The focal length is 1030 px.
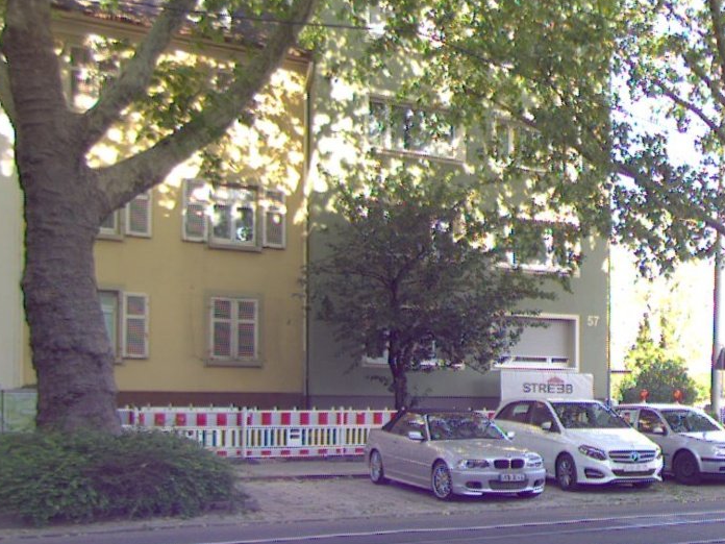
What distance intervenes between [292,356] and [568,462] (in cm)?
1287

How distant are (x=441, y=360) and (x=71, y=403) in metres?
16.1

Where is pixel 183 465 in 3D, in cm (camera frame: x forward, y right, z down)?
(1417, -232, 248)

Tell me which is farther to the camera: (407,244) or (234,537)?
(407,244)

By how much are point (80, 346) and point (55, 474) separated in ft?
6.68

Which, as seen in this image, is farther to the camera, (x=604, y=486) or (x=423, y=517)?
(x=604, y=486)

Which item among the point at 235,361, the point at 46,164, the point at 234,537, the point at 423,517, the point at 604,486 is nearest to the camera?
the point at 234,537

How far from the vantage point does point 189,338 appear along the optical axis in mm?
27737

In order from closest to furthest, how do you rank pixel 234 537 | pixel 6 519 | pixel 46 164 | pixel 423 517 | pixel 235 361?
pixel 234 537 → pixel 423 517 → pixel 6 519 → pixel 46 164 → pixel 235 361

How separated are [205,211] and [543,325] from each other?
10.5 metres

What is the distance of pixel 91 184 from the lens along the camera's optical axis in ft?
52.2

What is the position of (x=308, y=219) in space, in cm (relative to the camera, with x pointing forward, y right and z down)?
(2880, -133, -132)

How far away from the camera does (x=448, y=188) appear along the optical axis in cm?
2738

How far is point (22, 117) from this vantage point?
606 inches

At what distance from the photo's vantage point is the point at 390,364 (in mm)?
27336

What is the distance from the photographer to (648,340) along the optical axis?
213ft

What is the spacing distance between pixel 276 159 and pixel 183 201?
2.78m

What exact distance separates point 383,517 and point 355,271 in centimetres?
1315

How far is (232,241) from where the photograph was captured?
28389 millimetres

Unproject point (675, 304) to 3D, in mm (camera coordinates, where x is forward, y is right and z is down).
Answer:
(63259, 19859, 1813)

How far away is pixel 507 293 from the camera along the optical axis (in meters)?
26.6

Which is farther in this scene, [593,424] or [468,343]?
[468,343]

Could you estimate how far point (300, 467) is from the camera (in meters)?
19.2
